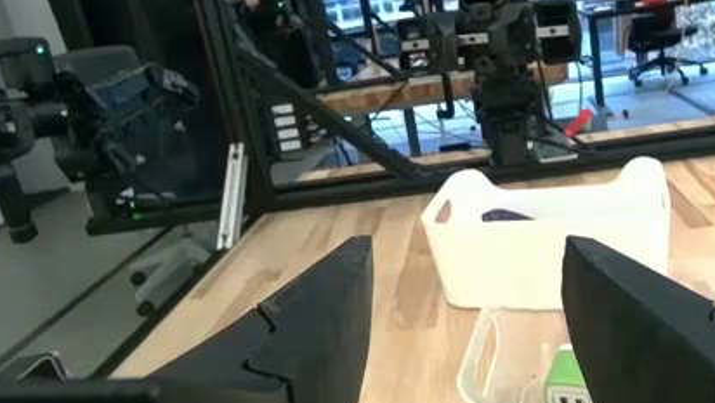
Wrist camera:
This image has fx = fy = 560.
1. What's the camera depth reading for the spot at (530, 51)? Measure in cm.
Depth: 53.8 centimetres.
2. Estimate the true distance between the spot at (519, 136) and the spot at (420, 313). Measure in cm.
Roughly 34.3 centimetres.
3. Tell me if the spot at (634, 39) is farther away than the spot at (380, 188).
yep
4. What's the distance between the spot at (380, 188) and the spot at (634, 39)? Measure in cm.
Somewhere around 390.6 centimetres.
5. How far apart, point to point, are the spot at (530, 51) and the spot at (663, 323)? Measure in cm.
Around 51.5 centimetres.
